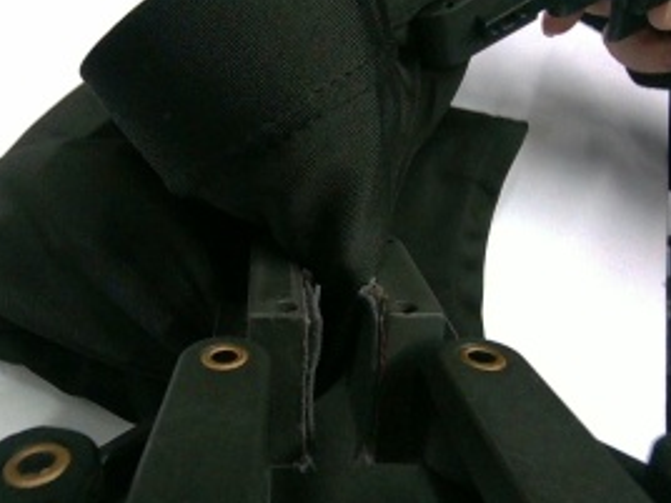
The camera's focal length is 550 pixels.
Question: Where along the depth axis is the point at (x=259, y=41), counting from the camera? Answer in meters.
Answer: The point at (x=259, y=41) has a depth from the camera of 0.078 meters.

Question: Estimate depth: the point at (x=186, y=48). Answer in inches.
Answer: The estimated depth of the point at (x=186, y=48) from the camera is 3.1 inches.

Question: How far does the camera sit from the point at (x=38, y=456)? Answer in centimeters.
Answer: The distance between the lens and the point at (x=38, y=456) is 5.7 centimeters.

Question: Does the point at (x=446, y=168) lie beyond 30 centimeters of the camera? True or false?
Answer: false

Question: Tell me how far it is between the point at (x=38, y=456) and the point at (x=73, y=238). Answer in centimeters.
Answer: The distance of the point at (x=38, y=456) from the point at (x=73, y=238) is about 7.6 centimeters.

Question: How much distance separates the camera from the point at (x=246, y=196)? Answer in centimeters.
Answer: The distance between the lens and the point at (x=246, y=196) is 8.8 centimeters.

